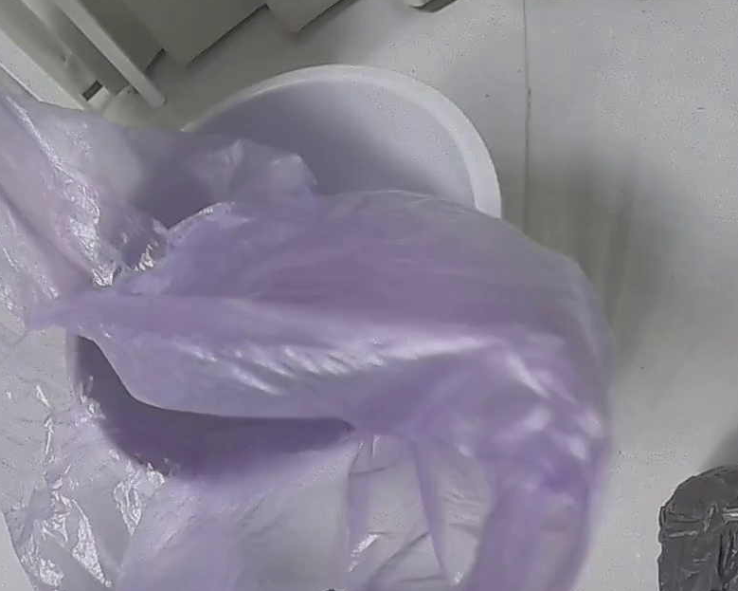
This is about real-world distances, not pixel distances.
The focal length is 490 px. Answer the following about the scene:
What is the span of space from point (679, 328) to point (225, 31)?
2.676 ft

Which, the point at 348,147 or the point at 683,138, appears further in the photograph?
the point at 683,138

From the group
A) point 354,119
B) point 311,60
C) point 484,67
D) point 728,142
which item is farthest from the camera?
point 311,60

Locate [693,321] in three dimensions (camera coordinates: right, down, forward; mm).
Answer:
(259, 16, 350)

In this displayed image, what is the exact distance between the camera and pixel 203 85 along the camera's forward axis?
2.510 feet

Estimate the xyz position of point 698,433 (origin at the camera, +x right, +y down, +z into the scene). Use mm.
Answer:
(245, 96, 313)

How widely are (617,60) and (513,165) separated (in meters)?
0.191

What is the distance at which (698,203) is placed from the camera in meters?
0.391

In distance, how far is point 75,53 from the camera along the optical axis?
72.2cm

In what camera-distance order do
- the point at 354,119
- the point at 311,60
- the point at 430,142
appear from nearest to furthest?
the point at 430,142 < the point at 354,119 < the point at 311,60

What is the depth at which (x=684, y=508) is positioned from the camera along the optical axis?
0.670 ft

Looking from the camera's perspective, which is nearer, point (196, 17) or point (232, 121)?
point (232, 121)

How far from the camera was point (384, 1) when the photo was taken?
691mm

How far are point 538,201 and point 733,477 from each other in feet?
0.998

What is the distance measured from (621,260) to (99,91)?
103.0cm

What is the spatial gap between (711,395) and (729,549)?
201 millimetres

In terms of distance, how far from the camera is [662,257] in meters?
0.383

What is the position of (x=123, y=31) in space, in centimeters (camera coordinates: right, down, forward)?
(-41.0, -45.8, 73.0)

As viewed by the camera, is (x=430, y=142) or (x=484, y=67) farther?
(x=484, y=67)

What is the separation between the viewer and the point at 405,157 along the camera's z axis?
26.4 cm

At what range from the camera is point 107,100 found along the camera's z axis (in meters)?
0.885

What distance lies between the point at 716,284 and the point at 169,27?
2.749 feet

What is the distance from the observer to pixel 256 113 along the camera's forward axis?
0.273 m
